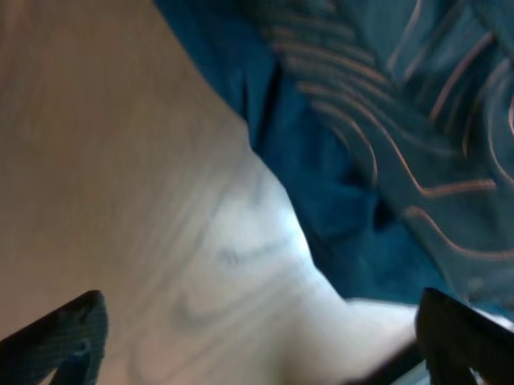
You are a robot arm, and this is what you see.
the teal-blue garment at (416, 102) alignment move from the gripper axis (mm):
right: 75 and up: 41
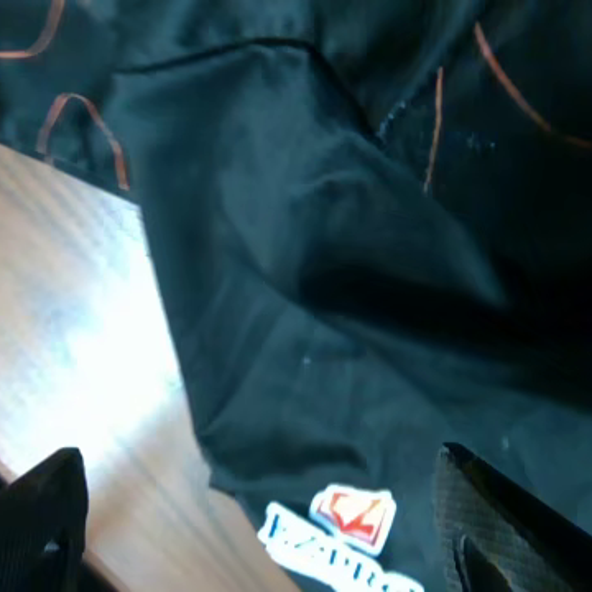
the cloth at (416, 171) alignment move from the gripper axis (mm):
right: 39 and up: 44
